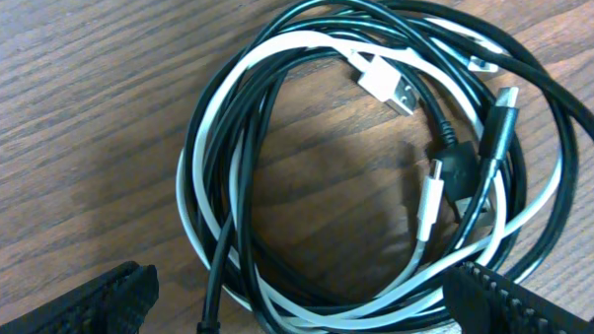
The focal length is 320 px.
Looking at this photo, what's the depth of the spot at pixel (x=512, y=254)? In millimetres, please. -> Approx. 127 millimetres.
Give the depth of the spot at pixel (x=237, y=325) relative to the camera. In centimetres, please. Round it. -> Approx. 12 centimetres.
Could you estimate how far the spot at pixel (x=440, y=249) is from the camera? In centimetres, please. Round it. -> Approx. 13 centimetres.
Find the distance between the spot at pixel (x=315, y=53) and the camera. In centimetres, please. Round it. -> Approx. 13 centimetres.
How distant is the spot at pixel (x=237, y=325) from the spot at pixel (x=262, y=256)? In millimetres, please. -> Approx. 28 millimetres.
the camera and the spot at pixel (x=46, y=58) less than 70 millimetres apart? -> Nope.
